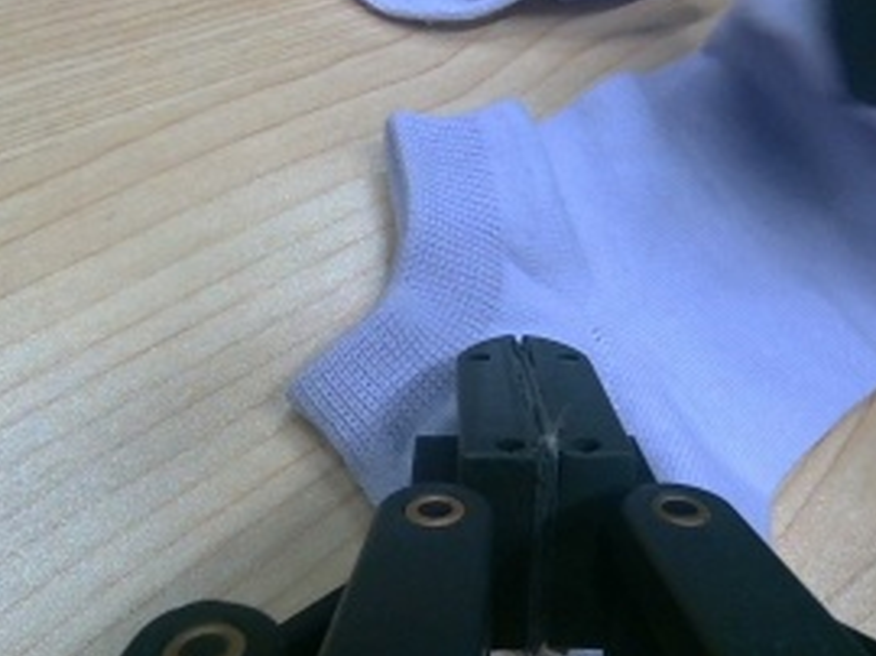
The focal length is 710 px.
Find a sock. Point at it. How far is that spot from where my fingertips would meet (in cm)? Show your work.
Where the fingertips would meet: at (511, 423), depth ≈ 11.4 cm
Sock: at (744, 232), depth ≈ 13.5 cm
Forward = object depth − fingertip depth = 13.5 − 11.4 = 2.1 cm
Right of the fingertips ≈ 4.7 cm
Down from the fingertips ≈ -3.5 cm
Straight-line distance = √(forward² + right² + down²) = √(2.1² + 4.7² + (-3.5)²) = 6.2 cm
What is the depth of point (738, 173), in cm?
14.4
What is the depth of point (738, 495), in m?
0.101
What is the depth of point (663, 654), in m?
0.061
